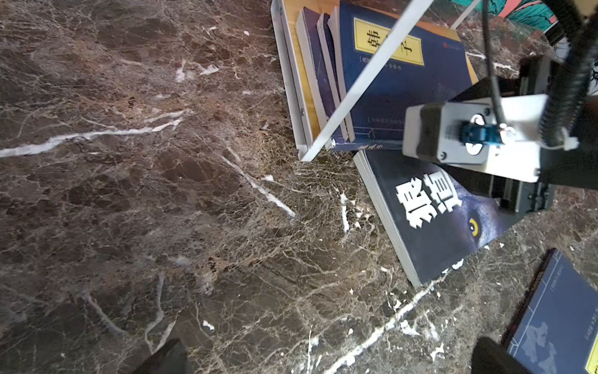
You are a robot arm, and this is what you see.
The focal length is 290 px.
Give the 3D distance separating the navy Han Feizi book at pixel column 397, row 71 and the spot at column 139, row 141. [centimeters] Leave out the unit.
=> 24.9
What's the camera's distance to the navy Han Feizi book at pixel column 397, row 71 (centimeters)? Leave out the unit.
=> 29.2
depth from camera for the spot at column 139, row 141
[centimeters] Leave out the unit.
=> 26.1
